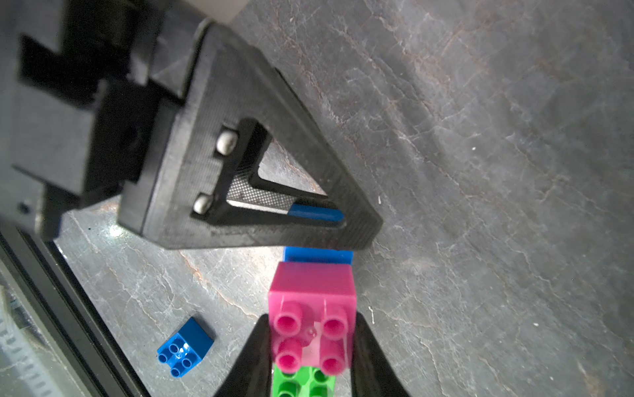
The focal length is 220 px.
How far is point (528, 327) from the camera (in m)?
0.17
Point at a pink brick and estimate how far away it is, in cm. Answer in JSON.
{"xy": [311, 292], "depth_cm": 7.8}
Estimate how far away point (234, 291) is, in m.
0.20
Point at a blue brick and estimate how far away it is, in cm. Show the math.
Pixel: (183, 350)
Endpoints: (172, 336), (198, 363)
Apparent span = √((198 - 172)² + (363 - 336)²) = 37 px
Real span ≈ 3.1 cm
Distance from the camera = focal length × real span / apparent span = 220 × 3.1 / 37 = 18.4 cm
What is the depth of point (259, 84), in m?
0.06
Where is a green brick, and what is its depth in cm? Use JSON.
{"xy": [304, 383], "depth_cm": 10.5}
